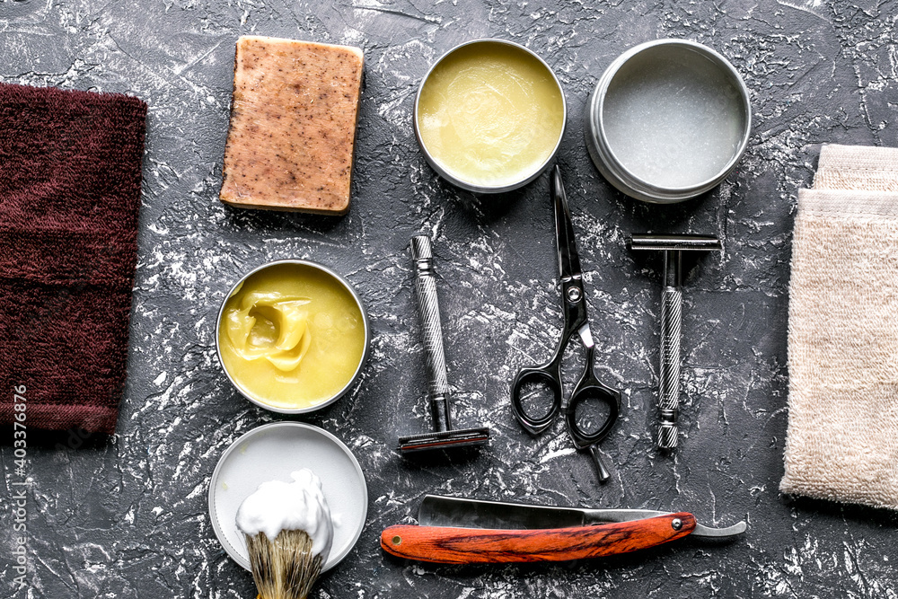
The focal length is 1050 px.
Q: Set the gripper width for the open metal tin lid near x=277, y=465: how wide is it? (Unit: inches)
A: Best guess: 2.9 inches.
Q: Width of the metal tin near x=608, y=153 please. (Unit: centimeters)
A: Best guess: 7.5 centimeters.
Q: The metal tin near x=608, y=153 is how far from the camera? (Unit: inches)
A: About 19.3 inches from the camera.
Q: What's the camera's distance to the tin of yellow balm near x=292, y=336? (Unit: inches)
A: Roughly 19.0 inches.
